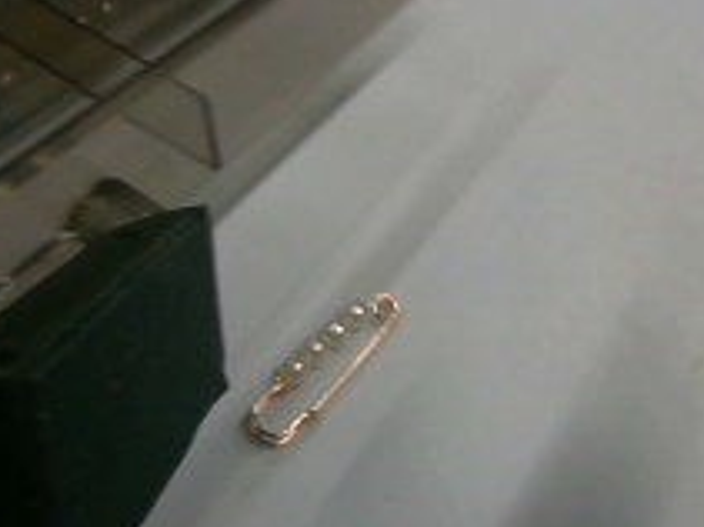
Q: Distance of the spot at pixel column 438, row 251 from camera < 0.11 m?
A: No.
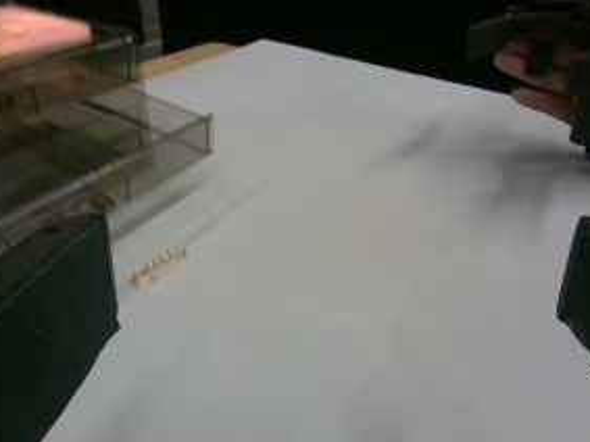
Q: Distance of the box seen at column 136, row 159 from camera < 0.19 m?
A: No.
